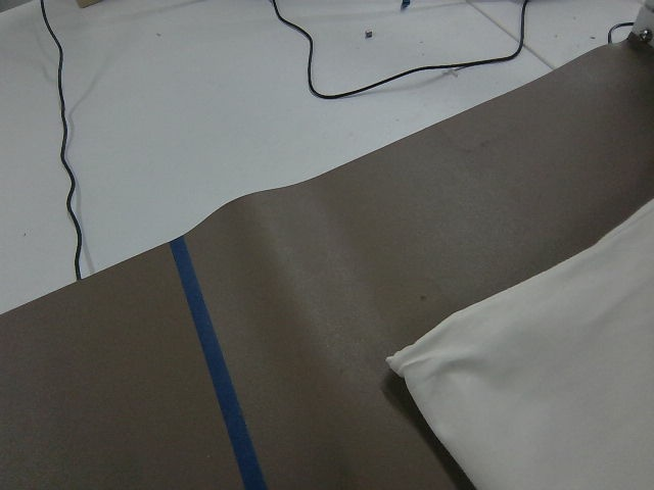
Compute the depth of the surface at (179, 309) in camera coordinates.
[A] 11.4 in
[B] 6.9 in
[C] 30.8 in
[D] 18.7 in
A
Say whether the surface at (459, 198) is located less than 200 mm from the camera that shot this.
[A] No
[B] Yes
A
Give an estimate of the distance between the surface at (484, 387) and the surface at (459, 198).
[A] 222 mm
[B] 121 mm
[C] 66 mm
B
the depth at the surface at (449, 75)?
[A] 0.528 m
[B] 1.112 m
A
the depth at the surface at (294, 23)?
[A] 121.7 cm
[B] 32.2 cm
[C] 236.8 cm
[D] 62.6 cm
D
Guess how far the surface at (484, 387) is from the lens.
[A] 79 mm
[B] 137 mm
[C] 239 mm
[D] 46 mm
C
